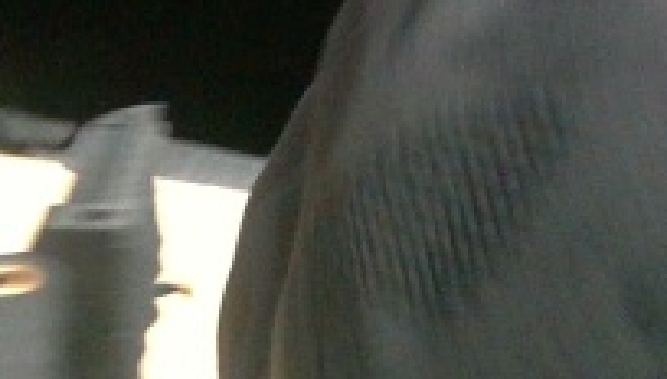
Of pixel (14,70) and pixel (27,220), the shallower in depth is pixel (27,220).
Measured from the camera, the farther of pixel (4,233) and pixel (106,27) is pixel (106,27).
From the camera's viewpoint, the farther of pixel (223,93) and pixel (53,174) is pixel (223,93).
